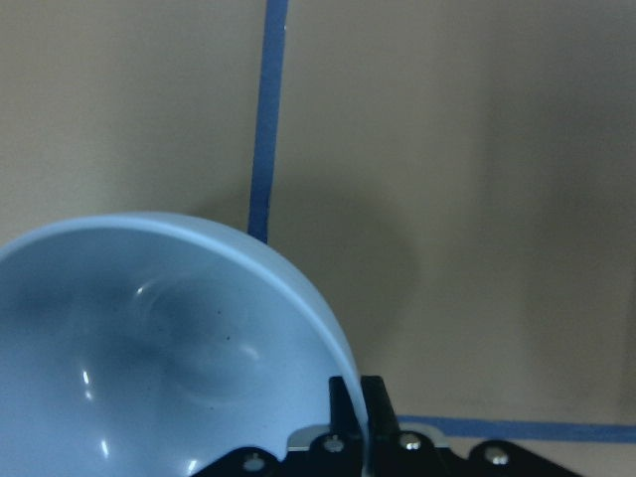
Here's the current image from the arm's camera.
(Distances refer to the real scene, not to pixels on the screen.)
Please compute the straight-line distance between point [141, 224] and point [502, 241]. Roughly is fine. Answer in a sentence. Point [141, 224] and point [502, 241] are 17 centimetres apart.
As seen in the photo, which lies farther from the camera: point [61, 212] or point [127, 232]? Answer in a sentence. Of point [61, 212] and point [127, 232], the more remote from the camera is point [61, 212].
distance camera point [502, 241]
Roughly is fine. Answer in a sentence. Point [502, 241] sits 23 centimetres from the camera.
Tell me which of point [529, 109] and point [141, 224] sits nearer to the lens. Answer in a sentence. Checking point [529, 109] against point [141, 224], the one with less depth is point [141, 224].
